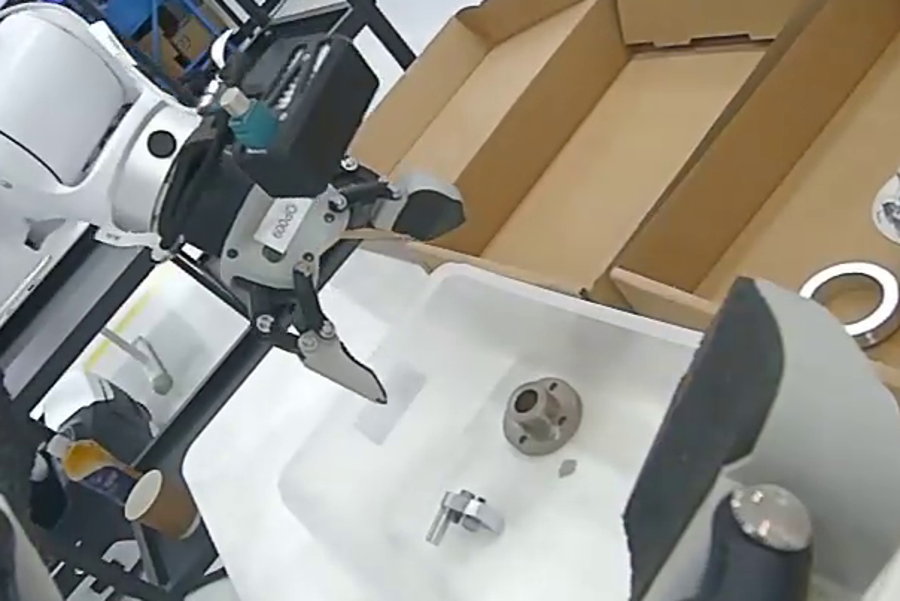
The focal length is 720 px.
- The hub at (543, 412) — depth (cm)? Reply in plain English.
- The hub at (543, 412) sits 45.4 centimeters from the camera.
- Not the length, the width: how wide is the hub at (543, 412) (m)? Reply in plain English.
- A grasp on the hub at (543, 412) requires a jaw opening of about 0.055 meters.
